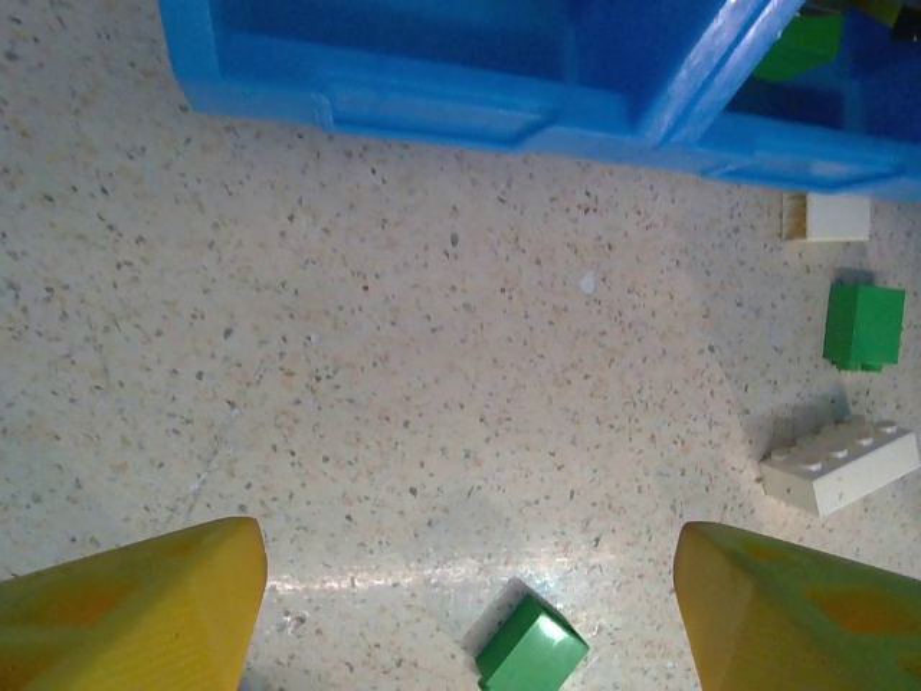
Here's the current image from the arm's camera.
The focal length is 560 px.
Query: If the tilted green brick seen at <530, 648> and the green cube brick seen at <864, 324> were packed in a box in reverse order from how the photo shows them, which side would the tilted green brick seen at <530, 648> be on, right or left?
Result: Right
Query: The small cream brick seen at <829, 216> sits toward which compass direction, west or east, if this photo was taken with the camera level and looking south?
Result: West
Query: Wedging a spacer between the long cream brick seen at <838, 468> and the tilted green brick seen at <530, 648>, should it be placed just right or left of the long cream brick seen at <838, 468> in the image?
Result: Left
